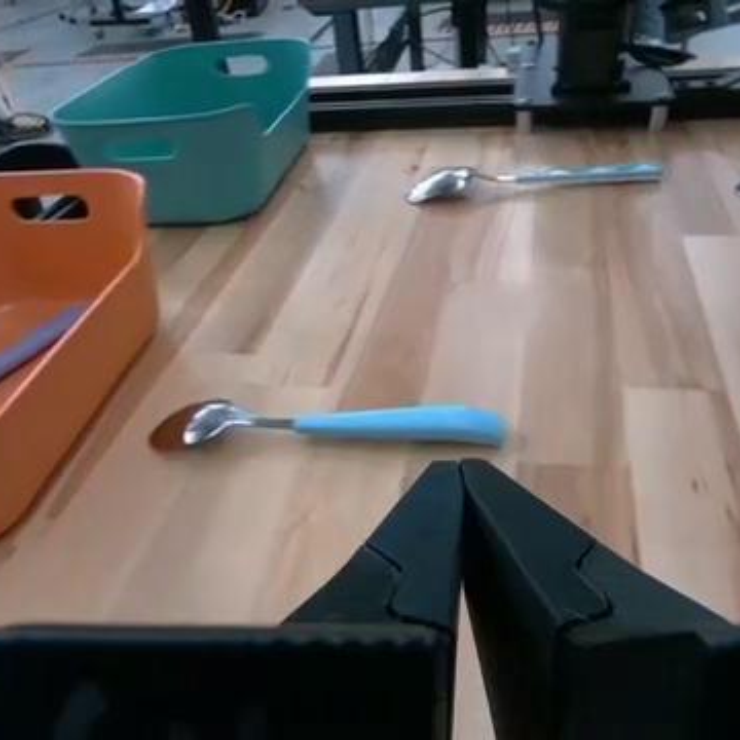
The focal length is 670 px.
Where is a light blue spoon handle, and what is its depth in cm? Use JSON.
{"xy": [469, 424], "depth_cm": 27.0}
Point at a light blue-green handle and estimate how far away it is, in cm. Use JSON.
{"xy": [642, 171], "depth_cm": 45.6}
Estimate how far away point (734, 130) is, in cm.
51.3
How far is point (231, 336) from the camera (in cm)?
35.4
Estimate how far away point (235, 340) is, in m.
0.352
